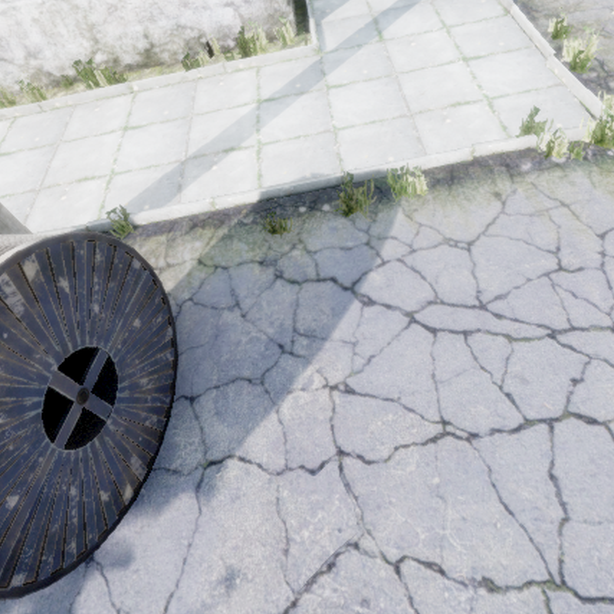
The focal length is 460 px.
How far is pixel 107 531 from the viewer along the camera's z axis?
3431 millimetres

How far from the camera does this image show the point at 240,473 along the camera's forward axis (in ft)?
12.2

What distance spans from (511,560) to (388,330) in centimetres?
184

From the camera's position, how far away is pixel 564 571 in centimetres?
294

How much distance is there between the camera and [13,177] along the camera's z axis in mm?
6571

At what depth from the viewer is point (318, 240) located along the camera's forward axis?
15.7ft

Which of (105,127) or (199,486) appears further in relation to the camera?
(105,127)

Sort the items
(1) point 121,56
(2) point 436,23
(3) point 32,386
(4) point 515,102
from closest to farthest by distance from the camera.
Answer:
(3) point 32,386
(4) point 515,102
(2) point 436,23
(1) point 121,56

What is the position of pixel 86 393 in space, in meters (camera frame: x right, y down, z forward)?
(-1.40, 0.53, 3.16)

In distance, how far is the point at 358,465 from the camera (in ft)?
11.7

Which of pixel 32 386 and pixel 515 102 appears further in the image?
pixel 515 102

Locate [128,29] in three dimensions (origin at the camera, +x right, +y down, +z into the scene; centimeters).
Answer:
(-280, -440, 708)

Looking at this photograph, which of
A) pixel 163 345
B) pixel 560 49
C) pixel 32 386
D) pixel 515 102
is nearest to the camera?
pixel 32 386

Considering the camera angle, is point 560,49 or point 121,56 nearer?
point 560,49

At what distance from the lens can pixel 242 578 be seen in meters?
3.35

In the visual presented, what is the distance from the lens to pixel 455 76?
5.85 m

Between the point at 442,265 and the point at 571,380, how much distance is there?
1471 millimetres

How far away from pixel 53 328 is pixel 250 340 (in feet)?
5.87

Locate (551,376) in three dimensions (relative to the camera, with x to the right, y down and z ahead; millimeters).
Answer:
(1929, 533, 3552)

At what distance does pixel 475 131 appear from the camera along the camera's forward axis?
520 cm

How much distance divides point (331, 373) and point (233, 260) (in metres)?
1.70

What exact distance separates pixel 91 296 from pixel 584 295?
3860 millimetres

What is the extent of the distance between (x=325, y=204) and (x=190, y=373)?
7.40 ft
